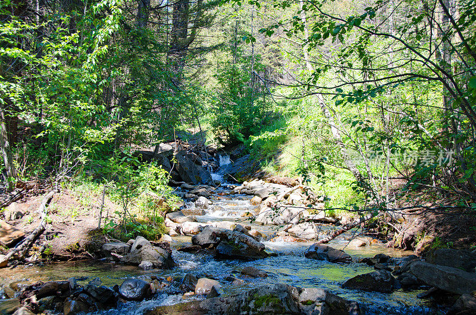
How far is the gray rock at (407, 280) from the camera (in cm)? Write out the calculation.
Endpoints: (398, 279), (418, 280)
Physical size: about 32.4 cm
Size in the image = sqrt((418 - 398)^2 + (280 - 279)^2) = 20 px
Focal length: about 290 px
Distance from the camera = focal length * physical size / size in the image = 290 * 32.4 / 20 = 469.8 cm
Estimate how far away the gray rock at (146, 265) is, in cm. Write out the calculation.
Endpoints: (138, 264), (153, 265)
Physical size: about 27.2 cm
Size in the image = sqrt((153 - 138)^2 + (265 - 264)^2) = 15 px
Distance from the camera = focal length * physical size / size in the image = 290 * 27.2 / 15 = 525.9 cm
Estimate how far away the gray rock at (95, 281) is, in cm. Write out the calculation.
Endpoints: (88, 282), (101, 282)
Physical size: about 20.1 cm
Size in the image = 101 - 88 = 13 px
Distance from the camera = focal length * physical size / size in the image = 290 * 20.1 / 13 = 448.4 cm
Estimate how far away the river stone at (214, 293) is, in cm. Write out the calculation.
Endpoints: (207, 294), (220, 294)
Physical size: about 20.0 cm
Size in the image = 220 - 207 = 13 px
Distance from the camera = focal length * physical size / size in the image = 290 * 20.0 / 13 = 446.2 cm
